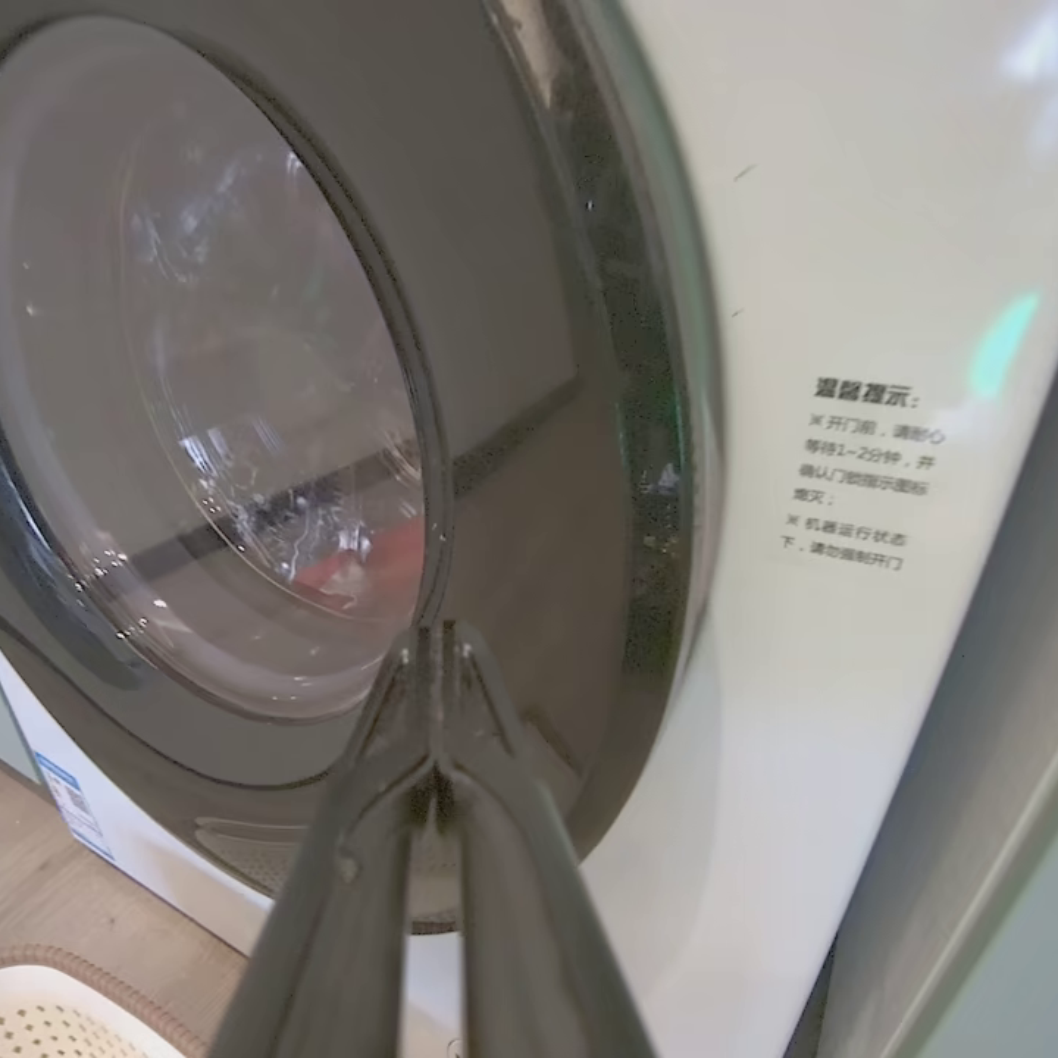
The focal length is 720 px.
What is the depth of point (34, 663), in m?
0.450
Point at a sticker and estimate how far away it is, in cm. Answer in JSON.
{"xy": [853, 504], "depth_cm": 18.3}
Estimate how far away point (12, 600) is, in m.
0.441
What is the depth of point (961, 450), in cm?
16.5
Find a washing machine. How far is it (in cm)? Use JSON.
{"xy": [513, 313], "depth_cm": 15.9}
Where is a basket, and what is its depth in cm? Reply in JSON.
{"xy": [30, 1004], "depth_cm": 46.5}
